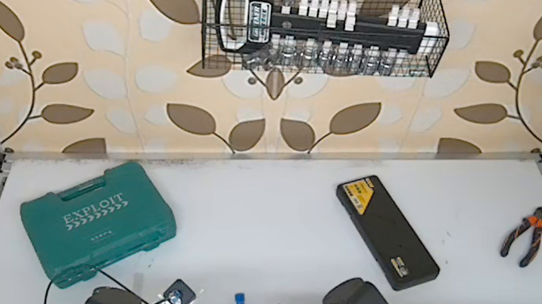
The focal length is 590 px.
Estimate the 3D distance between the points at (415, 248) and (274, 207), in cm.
27.3
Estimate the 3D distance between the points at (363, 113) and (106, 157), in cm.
54.7
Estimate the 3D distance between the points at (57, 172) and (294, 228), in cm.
50.8
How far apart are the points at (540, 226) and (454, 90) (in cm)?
30.6
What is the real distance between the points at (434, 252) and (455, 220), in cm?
9.4
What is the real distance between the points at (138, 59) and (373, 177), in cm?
50.6
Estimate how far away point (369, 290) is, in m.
0.680
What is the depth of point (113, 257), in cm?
103.4
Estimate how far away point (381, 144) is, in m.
1.243
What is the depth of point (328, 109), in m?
1.170
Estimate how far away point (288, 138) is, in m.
1.233
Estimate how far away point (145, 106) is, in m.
1.165
